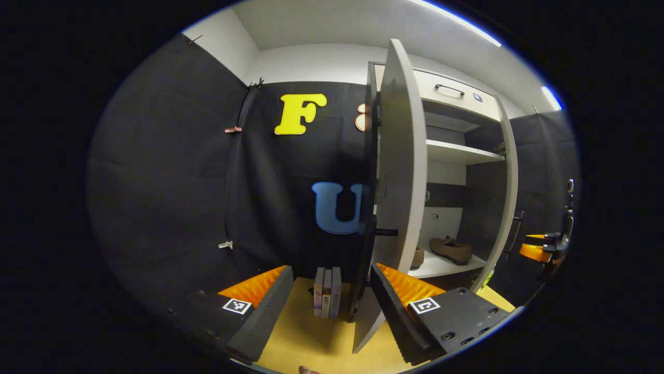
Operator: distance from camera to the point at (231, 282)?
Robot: 70.0 centimeters
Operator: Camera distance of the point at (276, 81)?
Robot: 93.9 centimeters
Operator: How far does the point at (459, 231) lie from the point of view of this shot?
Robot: 61.7 centimeters
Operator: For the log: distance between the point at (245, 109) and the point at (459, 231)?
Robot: 147.9 centimeters
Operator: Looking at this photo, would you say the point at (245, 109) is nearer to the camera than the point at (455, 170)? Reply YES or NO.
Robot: NO
